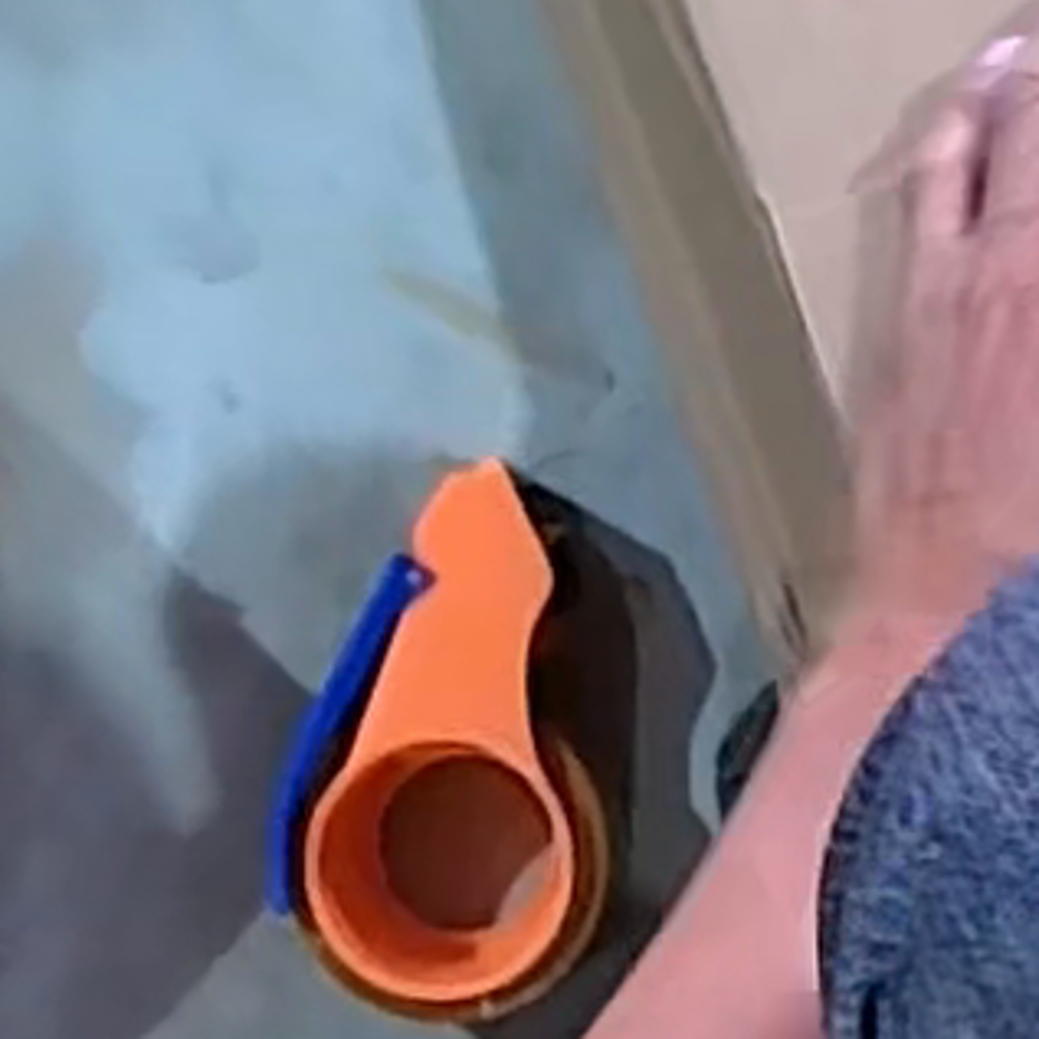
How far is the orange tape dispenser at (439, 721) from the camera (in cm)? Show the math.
Opposite edges: (435, 487), (539, 998)
Real size ≈ 15.6 cm
Apparent size = √((539 - 435)² + (998 - 487)²) = 521 px
Focal length ≈ 2310 px
Depth = focal length · real size / apparent size = 2310 · 15.6 / 521 = 69.2 cm
